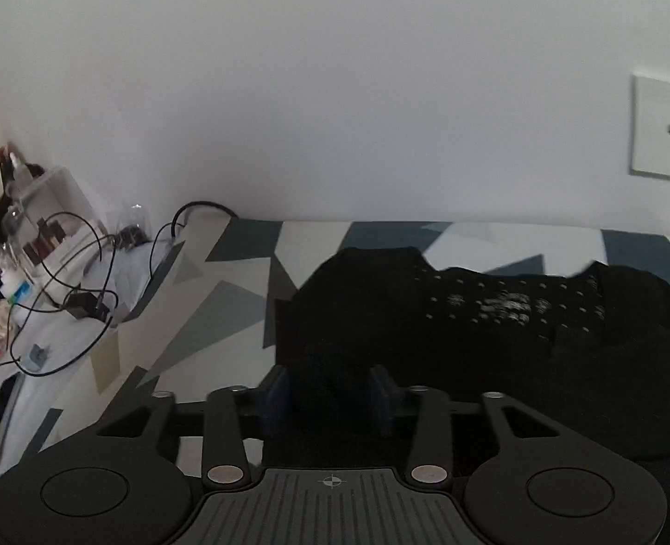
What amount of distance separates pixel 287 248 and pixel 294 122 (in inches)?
5.65

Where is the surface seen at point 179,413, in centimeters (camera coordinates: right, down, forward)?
(-4.0, 3.6, 7.9)

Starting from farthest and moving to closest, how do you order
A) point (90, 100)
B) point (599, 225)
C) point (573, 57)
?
point (90, 100) → point (599, 225) → point (573, 57)

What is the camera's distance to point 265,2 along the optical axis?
25.2 cm

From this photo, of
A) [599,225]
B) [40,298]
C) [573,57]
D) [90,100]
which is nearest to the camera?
[573,57]

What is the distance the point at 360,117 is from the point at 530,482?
33.0cm

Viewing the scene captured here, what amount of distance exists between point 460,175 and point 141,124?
1.319ft

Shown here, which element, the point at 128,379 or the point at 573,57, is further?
the point at 128,379

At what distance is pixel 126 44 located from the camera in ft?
1.001

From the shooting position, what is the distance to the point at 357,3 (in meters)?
0.243

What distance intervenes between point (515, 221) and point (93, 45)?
1.856 feet

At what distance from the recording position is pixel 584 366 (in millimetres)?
185

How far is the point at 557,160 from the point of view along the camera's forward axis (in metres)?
0.273

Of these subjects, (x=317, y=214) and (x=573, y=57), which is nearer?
(x=573, y=57)

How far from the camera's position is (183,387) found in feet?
0.992

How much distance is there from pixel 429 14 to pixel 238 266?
0.342 metres

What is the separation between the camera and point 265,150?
1.239ft

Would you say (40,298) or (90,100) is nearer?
(90,100)

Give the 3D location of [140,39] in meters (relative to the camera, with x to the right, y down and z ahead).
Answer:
(-0.227, -0.282, 0.299)

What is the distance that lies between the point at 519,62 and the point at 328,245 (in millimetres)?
272

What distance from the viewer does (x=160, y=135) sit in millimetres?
395

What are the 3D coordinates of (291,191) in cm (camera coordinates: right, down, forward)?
(-5.1, -9.6, 40.6)

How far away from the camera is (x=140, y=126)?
0.393 metres
